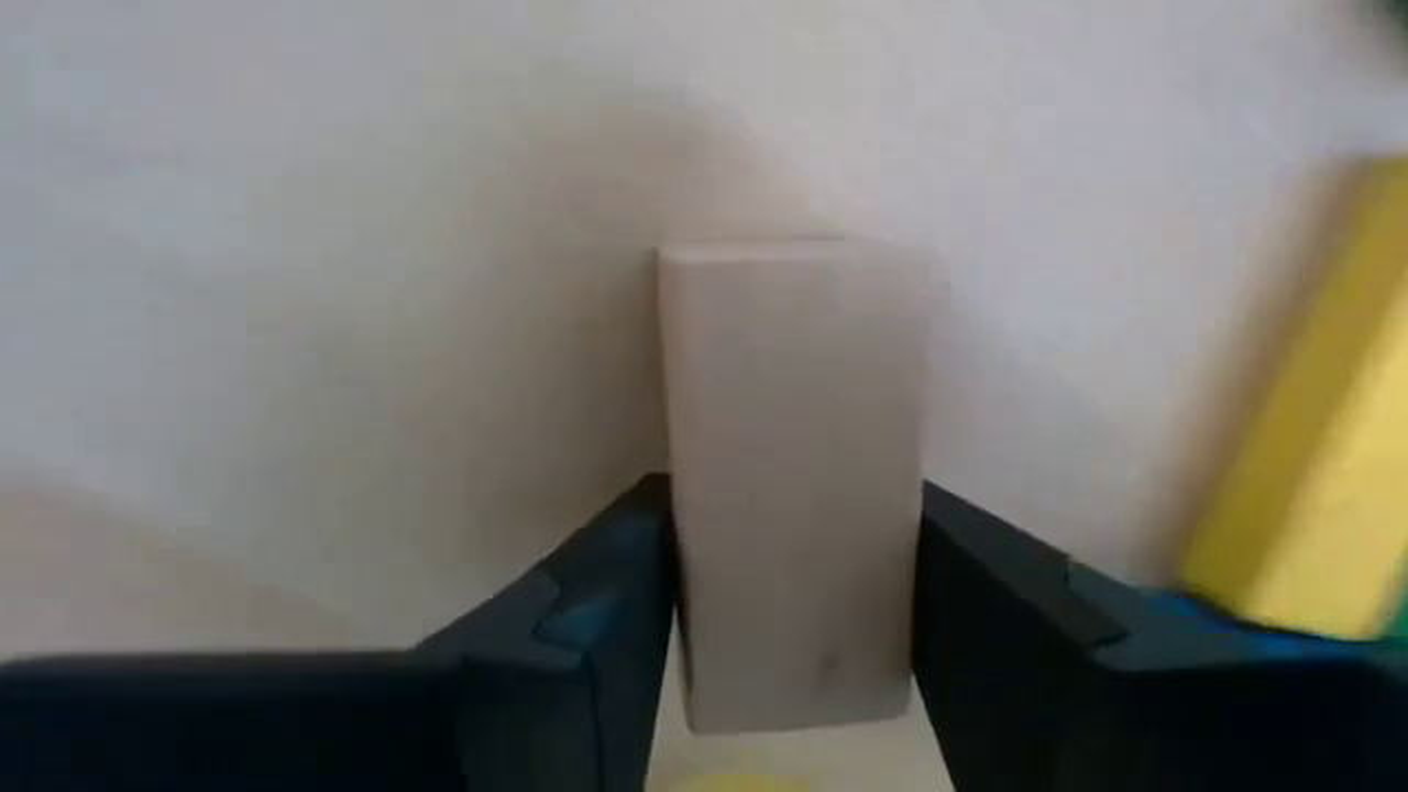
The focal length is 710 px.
What would the pale block located at (795, 328) measure tip to tip?
(A) 0.9 centimetres (B) 1.7 centimetres (C) 6.1 centimetres (D) 3.2 centimetres
C
I'd like to know the width of the pale block located at (795, 328).
(A) 2.9 centimetres (B) 12.8 centimetres (C) 6.1 centimetres
A
What is the distance between the camera and the yellow block located at (1299, 551)?
(A) 10.8 centimetres (B) 6.2 centimetres (C) 3.5 centimetres
A
Let me check the distance from the yellow block located at (1299, 551) to the pale block located at (795, 328).
(A) 2.1 centimetres (B) 1.0 centimetres (C) 9.2 centimetres (D) 4.4 centimetres
C
